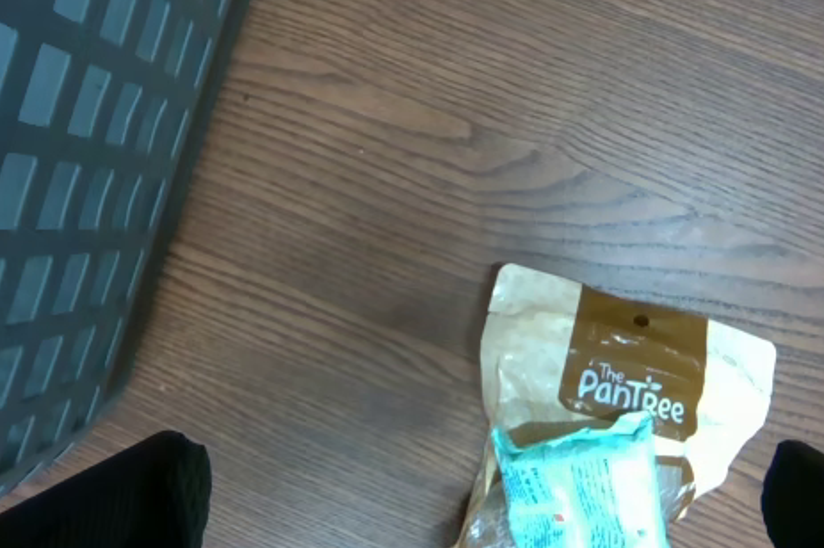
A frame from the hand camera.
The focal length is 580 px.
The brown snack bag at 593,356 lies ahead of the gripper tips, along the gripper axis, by 16.6 cm.
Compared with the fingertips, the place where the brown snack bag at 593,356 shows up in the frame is higher.
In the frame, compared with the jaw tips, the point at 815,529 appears lower.
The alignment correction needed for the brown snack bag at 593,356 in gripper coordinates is 5.7 cm to the right and 9.5 cm down.
